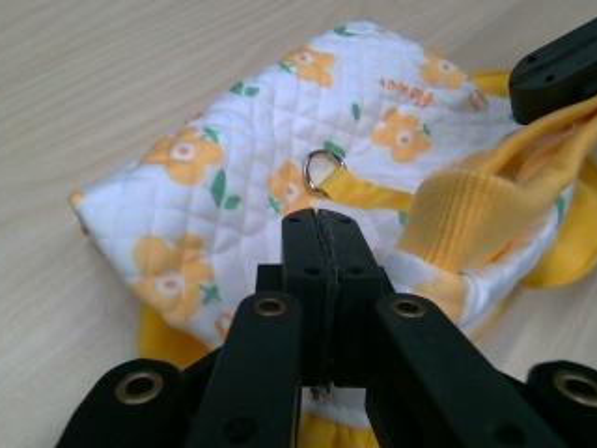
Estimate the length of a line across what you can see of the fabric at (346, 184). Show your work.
Real span ≈ 14.9 cm
Opposite edges: (79, 217), (584, 156)
Span in pixels = √((584 − 79)² + (217 − 156)²) = 509 px
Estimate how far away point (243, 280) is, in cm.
14.0
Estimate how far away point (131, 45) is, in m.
0.235
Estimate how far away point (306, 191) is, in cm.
17.9
